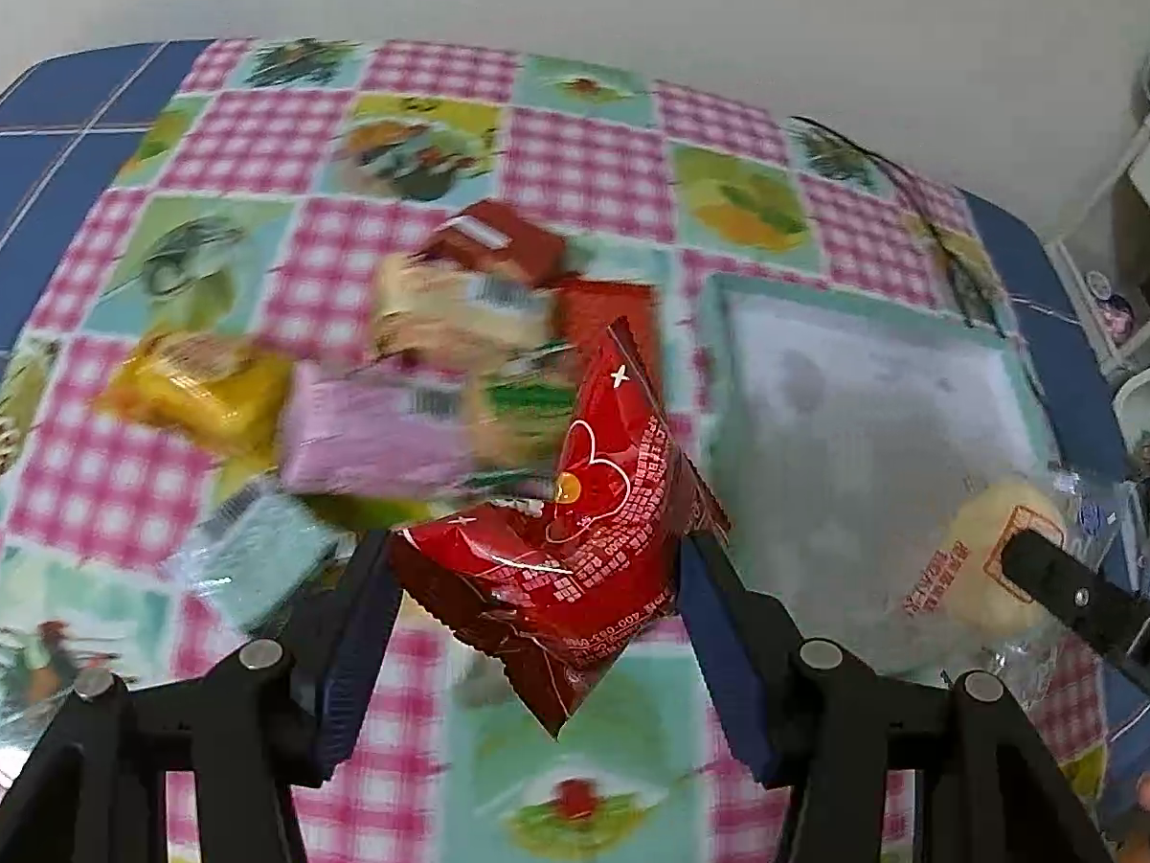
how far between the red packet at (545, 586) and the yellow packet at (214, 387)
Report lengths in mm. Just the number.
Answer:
191
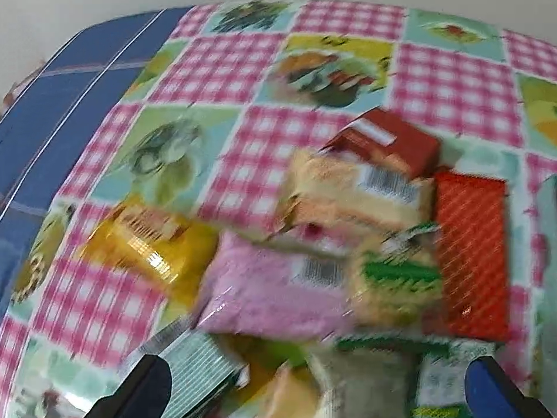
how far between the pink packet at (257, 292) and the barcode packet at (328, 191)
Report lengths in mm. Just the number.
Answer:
75
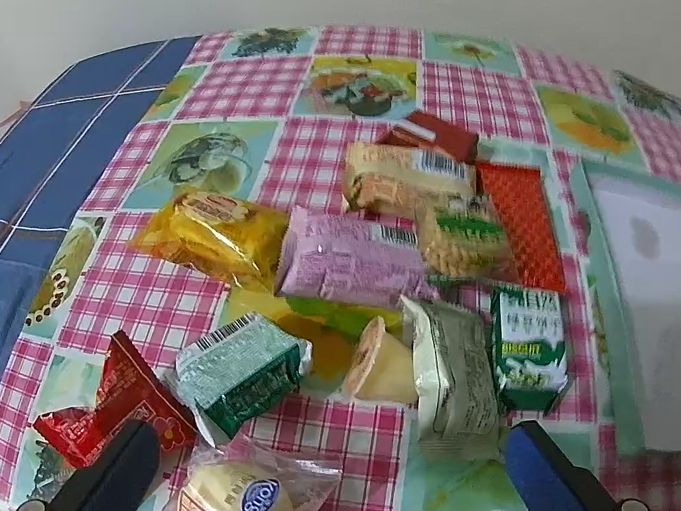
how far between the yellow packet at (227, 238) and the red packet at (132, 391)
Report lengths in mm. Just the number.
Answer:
102
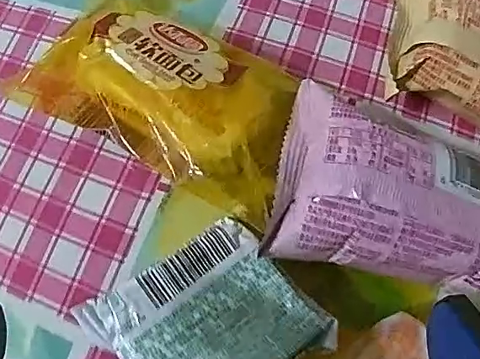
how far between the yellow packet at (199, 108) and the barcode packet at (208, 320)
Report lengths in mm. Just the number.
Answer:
67
